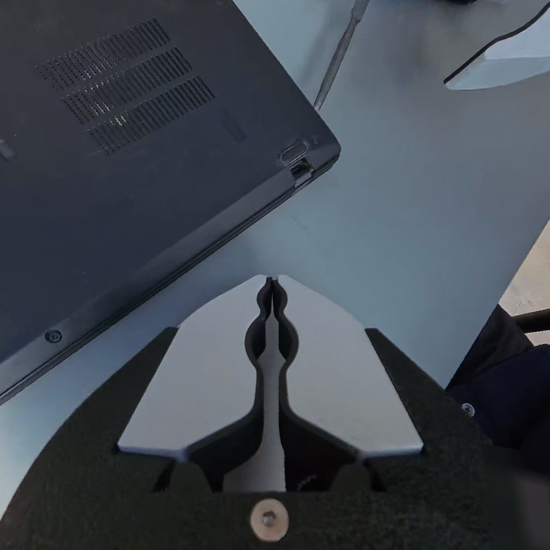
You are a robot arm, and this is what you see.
Estimate how far from the lens the point at (238, 223) is. Use inches. Answer in JSON. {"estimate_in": 5.9}
If I'm looking through this camera, how far away is the point at (222, 311)? Use inches. Answer in JSON. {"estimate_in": 4.0}
what is distance of the point at (328, 123) to the camera
Use inches. Answer in JSON. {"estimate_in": 7.7}
Guess how far the upturned laptop at (67, 154) is from the lens. Use inches. Answer in JSON. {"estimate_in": 5.3}
Looking at this photo, what's the depth of the point at (427, 35)? Use inches. Answer in JSON. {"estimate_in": 9.3}
Give an estimate of the distance between the upturned laptop at (67, 154) and the point at (222, 311). Use inches. Answer in JSON. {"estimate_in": 3.8}
Out of the point at (72, 311) and the point at (352, 17), which one is the farther away? Answer in JSON. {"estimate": "point at (352, 17)"}
How far back from the lens is the point at (434, 228)? Use inches. Answer in JSON. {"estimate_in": 8.0}
